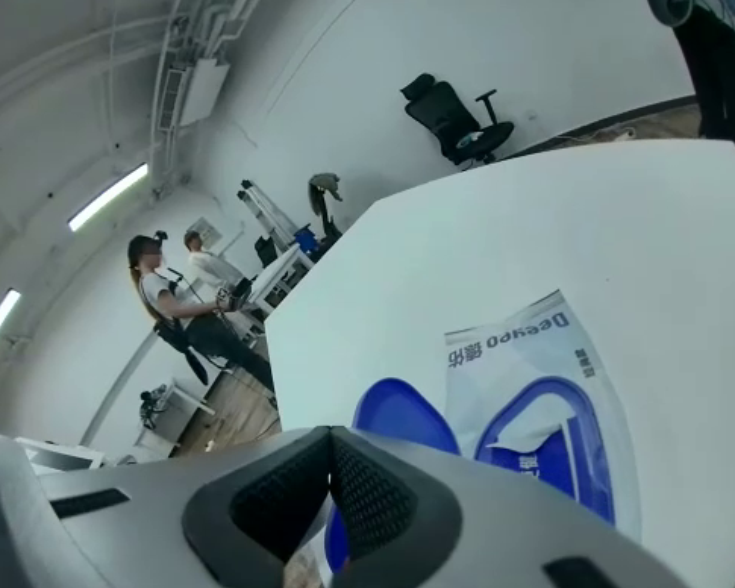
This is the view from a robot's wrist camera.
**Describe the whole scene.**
A gripper reaches over a white table holding a clear printed plastic package and blue items. Beyond the table are a black office chair by a white wall and two people standing near another work table. The room has white walls, a wooden-looking floor and bright strip lights.

**How far is the spot at (528, 287) from me, looking through this camera? Give it in mm.**
202

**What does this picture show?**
It shows a wide-angle view from a gripper over a white table with a plastic package and blue objects, in a room where two people are standing in the background.

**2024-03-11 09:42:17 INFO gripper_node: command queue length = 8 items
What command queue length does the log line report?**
The log line reports a command queue length of 8 items.

**Is the spot at (314, 364) in excess of 700 mm from the lens? True or false?**
False

**Find the depth of the spot at (484, 258). Give it in mm.**
270

**Do you think the point seen at (531, 359) or the spot at (273, 214) is closer to the camera?**
point seen at (531, 359)

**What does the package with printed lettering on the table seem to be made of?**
It seems to be made of thin, clear plastic.

